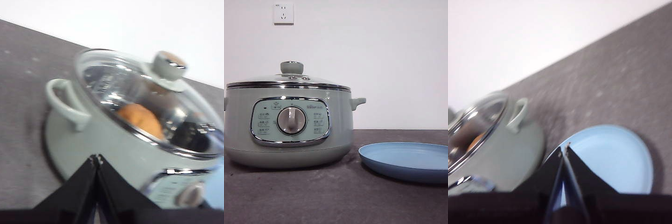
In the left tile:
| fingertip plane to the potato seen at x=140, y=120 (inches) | 8.3 |
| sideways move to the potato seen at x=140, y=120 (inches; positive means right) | +2.5 |
